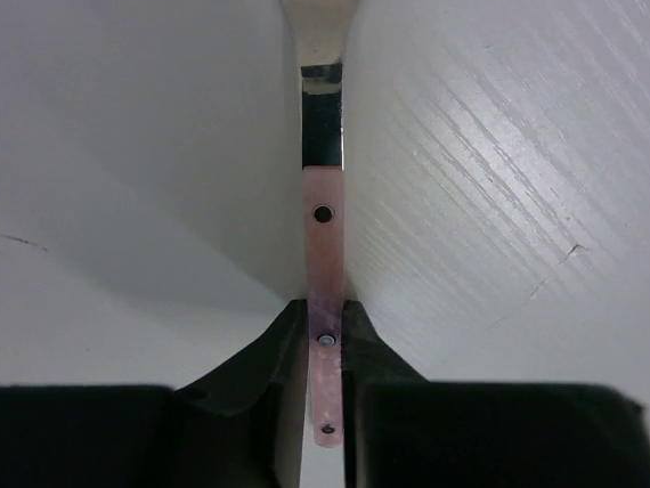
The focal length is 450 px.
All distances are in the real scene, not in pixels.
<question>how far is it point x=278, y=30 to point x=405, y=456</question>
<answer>Close to 10.9 centimetres.</answer>
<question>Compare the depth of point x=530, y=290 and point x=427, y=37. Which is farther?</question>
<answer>Point x=530, y=290 is the farther one.</answer>
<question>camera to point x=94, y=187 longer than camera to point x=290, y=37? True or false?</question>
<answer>True</answer>
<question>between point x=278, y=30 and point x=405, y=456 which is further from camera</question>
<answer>It would be point x=278, y=30.</answer>
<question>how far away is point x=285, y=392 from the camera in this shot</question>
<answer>8.3 centimetres from the camera.</answer>
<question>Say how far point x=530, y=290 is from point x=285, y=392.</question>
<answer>9.6 centimetres or so.</answer>
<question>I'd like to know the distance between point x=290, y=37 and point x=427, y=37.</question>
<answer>My estimate is 3.4 centimetres.</answer>
